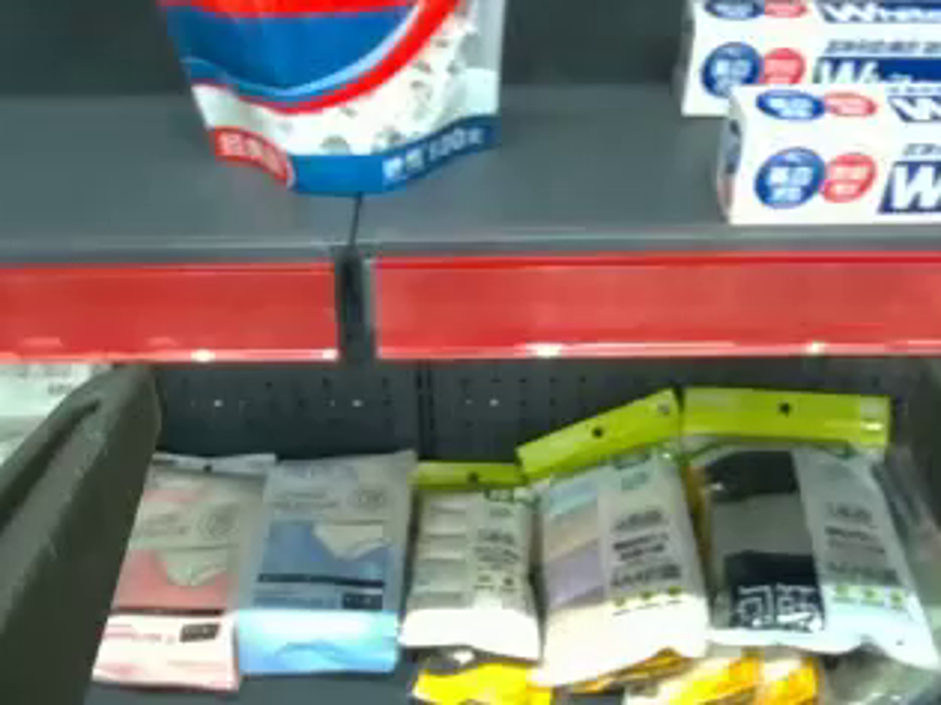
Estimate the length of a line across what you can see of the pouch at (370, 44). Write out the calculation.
True span ≈ 13.4 cm
Endpoints: (174, 44), (500, 44)
Apparent span = 500 - 174 = 326 px
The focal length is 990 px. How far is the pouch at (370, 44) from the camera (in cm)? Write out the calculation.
Distance from the camera = focal length * true span / apparent span = 990 * 13.4 / 326 = 40.7 cm
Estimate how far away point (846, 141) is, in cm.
37.1
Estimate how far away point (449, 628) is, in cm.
72.8
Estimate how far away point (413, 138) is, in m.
0.42
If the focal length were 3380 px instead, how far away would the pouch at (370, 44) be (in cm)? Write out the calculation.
Distance from the camera = focal length * true span / apparent span = 3380 * 13.4 / 326 = 138.9 cm
